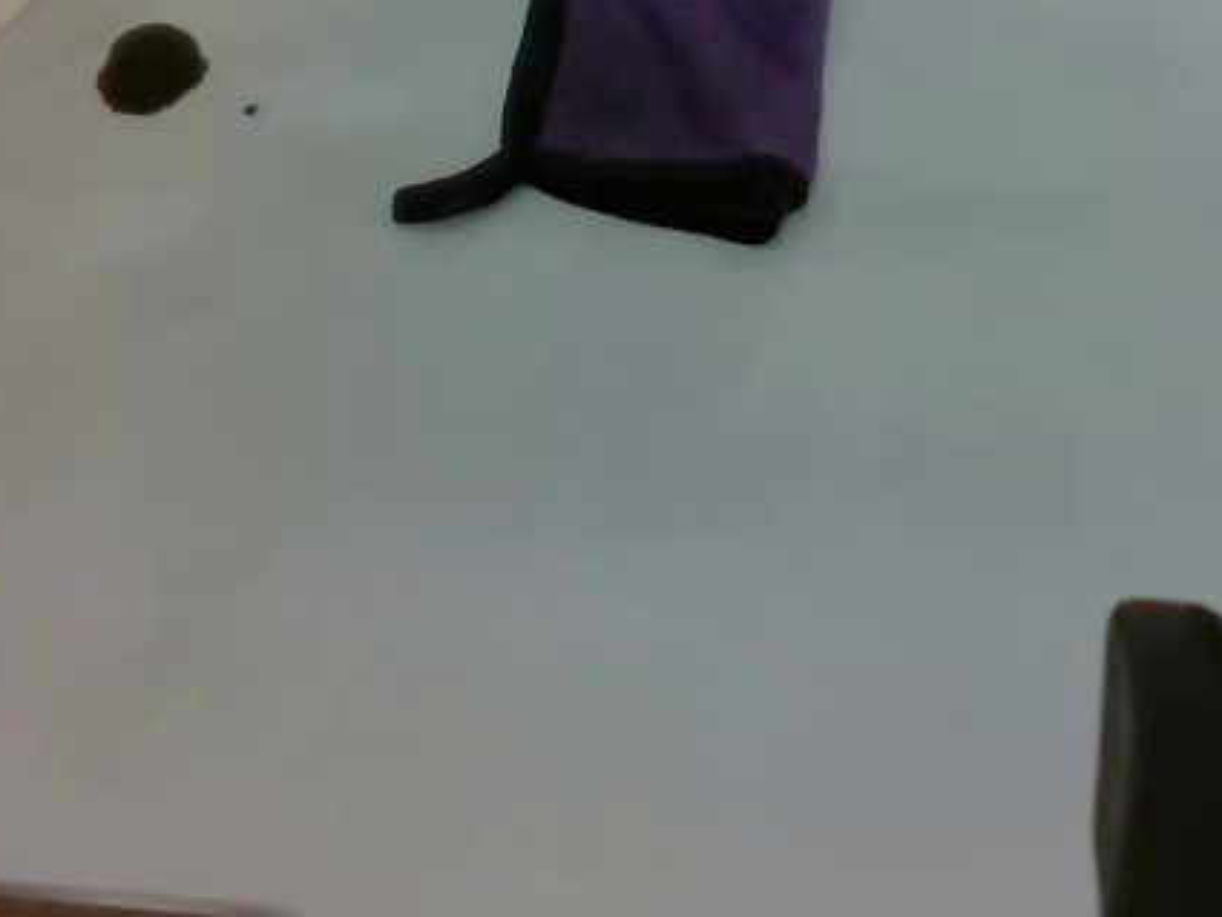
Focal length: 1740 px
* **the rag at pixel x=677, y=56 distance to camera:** 57.4 cm.
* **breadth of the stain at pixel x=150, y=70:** 3.5 cm.
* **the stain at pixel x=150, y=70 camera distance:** 58.4 cm.
